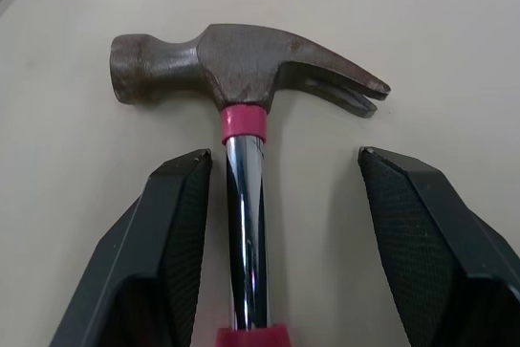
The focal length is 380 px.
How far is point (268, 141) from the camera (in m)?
0.11
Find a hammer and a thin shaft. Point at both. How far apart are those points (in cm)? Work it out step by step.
Hammer: pixel (236, 64), depth ≈ 10.1 cm
Thin shaft: pixel (245, 155), depth ≈ 9.3 cm
Difference in the image plane ≈ 2.4 cm
Depth difference = 10.1 - 9.3 = 0.8 cm
Straight-line distance = √(difference in the image plane² + depth difference²) = √(2.4² + 0.8²) = 2.5 cm
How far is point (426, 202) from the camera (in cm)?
6.6
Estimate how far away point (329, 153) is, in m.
0.10
